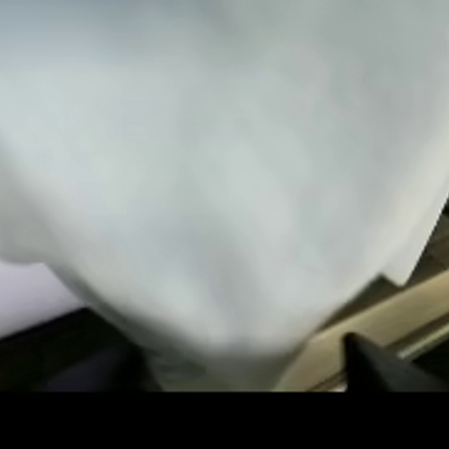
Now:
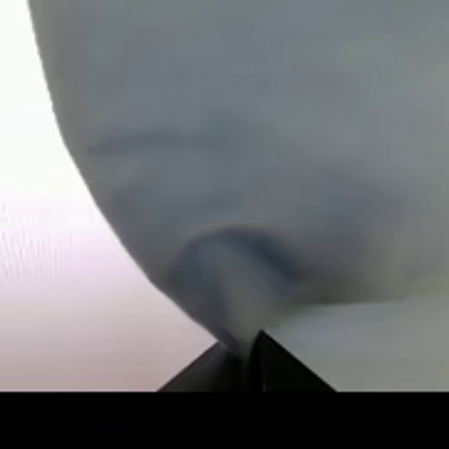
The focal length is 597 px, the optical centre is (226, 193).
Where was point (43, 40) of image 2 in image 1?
out of view
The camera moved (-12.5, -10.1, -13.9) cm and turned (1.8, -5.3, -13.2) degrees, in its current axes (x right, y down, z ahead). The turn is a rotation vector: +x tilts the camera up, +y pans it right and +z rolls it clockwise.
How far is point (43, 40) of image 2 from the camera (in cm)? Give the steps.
Same point in image 1: out of view, so can't triangulate
Depth by eye ≈ 14.6 cm
